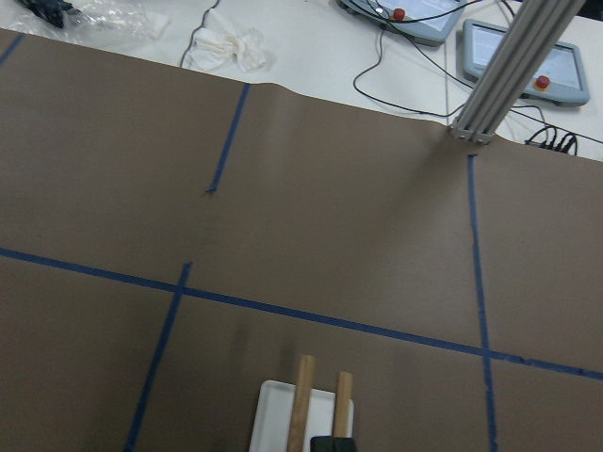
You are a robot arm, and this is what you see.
<question>Under 400 millimetres from the camera, the surface at (501, 94)?</question>
<answer>no</answer>
<question>Please give distance of the surface at (391, 253) from the surface at (501, 94). [mm] Reply in plain English.</question>
<answer>Measured in 3D, the distance from the surface at (391, 253) to the surface at (501, 94) is 305 millimetres.</answer>
<question>Give the 3D distance separating the surface at (246, 391) and the surface at (183, 306). [mm] Reply in plain English.</question>
<answer>In the real scene, the surface at (246, 391) and the surface at (183, 306) are separated by 131 millimetres, point to point.</answer>
<question>Say the depth of the surface at (447, 274). [mm] Reply in plain English.</question>
<answer>The camera is separated from the surface at (447, 274) by 623 millimetres.</answer>
<question>What depth would a depth sensor at the camera report for the surface at (246, 391), in mm? Reply in plain English.</question>
<answer>From where the picture was taken, the surface at (246, 391) is about 507 millimetres away.</answer>
<question>What is the depth value of the surface at (183, 306), in mm? Reply in plain English.</question>
<answer>In camera coordinates, the surface at (183, 306) has a depth of 549 millimetres.</answer>
<question>Distance between the surface at (447, 274) and the surface at (493, 83) please
[mm] Reply in plain English.</question>
<answer>A straight line from the surface at (447, 274) to the surface at (493, 83) would be 298 millimetres long.</answer>
